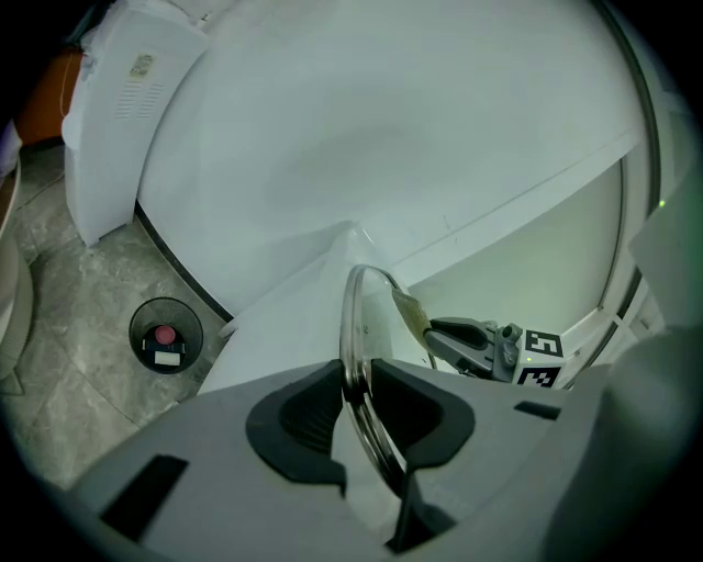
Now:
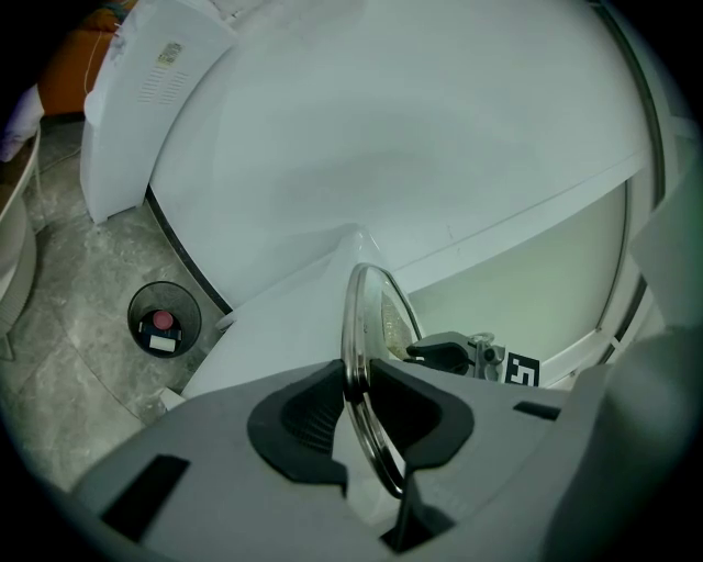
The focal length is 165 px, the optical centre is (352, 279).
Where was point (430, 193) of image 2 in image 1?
[423, 183]
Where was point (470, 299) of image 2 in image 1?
[471, 286]
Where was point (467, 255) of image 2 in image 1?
[465, 243]
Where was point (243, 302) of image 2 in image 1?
[243, 309]
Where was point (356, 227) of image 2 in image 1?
[349, 224]
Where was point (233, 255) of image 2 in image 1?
[228, 263]
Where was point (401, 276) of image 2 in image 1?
[399, 270]
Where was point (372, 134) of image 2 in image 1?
[358, 126]
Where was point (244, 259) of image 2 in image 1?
[239, 266]
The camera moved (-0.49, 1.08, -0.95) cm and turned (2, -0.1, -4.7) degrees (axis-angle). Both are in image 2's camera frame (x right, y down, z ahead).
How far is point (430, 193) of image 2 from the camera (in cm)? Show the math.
Match in image 1: (423, 183)
Lens distortion: too large to triangulate
Depth ≈ 36.7 cm
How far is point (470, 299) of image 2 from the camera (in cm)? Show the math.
Match in image 1: (471, 286)
Lens distortion: too large to triangulate
Depth ≈ 67.7 cm
